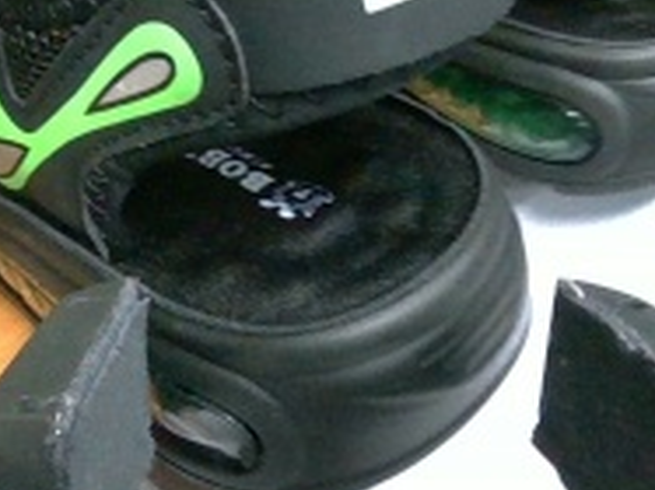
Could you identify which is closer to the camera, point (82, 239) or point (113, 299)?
point (113, 299)

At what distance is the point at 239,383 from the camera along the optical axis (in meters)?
0.108

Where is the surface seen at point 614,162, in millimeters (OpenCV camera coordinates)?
(58, -17, 159)

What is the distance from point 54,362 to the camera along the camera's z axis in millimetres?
72

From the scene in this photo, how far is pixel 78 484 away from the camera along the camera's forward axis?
67mm

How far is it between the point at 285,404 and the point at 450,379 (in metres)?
0.025

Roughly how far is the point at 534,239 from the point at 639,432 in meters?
0.099

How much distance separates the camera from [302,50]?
0.329 ft

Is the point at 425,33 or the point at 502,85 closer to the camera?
the point at 425,33

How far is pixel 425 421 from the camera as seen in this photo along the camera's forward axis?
0.375ft

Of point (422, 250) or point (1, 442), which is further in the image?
point (422, 250)

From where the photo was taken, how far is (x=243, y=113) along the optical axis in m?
0.107

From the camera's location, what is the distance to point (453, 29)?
0.104 metres

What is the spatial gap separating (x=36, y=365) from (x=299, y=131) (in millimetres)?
79

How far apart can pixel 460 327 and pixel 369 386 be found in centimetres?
1.7

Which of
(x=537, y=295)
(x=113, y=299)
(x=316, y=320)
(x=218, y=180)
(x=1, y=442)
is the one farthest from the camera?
(x=537, y=295)

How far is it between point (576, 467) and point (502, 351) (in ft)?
0.101

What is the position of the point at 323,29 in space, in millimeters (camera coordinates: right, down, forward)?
(-1, -28, 99)

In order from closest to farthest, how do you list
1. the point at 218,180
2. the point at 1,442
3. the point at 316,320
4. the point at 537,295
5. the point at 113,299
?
the point at 1,442 < the point at 113,299 < the point at 316,320 < the point at 218,180 < the point at 537,295

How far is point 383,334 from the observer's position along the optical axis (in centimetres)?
10.9

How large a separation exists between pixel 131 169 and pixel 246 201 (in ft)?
0.065

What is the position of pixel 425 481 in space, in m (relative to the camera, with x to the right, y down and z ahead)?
(0.017, 0.042, 0.135)

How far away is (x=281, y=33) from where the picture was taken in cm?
10.0
